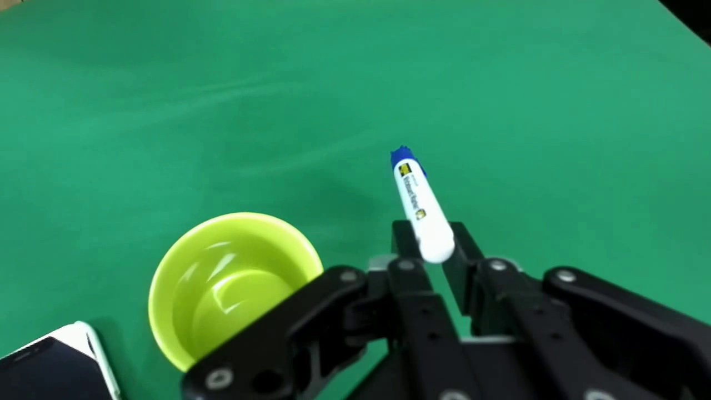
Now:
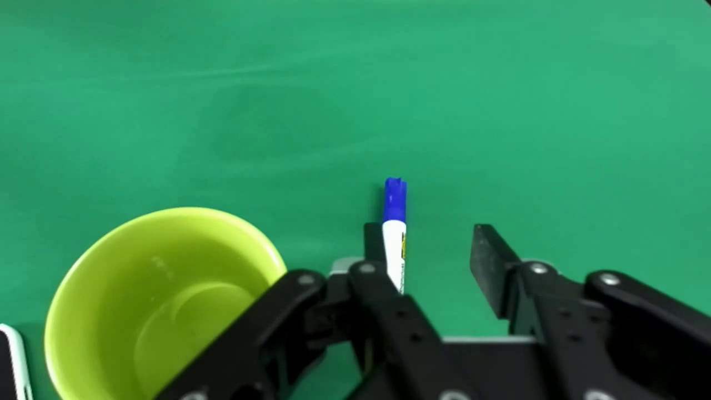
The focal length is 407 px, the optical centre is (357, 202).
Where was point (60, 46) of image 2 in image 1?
[73, 72]
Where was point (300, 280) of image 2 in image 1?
on the gripper
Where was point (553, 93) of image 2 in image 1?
[514, 77]
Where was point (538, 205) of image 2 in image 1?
[507, 179]
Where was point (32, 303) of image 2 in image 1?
[97, 302]
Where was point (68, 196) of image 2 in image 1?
[109, 209]
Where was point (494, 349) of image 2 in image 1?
on the gripper
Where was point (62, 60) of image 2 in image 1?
[78, 86]
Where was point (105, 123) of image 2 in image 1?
[128, 140]
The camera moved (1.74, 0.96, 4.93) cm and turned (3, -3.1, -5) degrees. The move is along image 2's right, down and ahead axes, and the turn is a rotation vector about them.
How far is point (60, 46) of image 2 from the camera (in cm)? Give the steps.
Same point in image 1: (73, 72)
Lens distortion: small
Without the rotation = (73, 72) rotated by (-3, 3.1, 5) degrees = (119, 77)
Parallax in x = 119 - 60 = 59 px
Pixels from centre = 119 - 357 = -238 px
Depth = (focal length * move right - pixels from centre * move ahead) / parallax = (407 * 1.74 - (-238) * 4.93) / 59 = (708.18 - (-1173.34)) / 59 = 1881.52 / 59 = 31.9 cm
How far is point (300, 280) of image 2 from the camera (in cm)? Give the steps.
Same point in image 1: it moves with the camera, so can't triangulate
Estimated depth ~ 11.7 cm
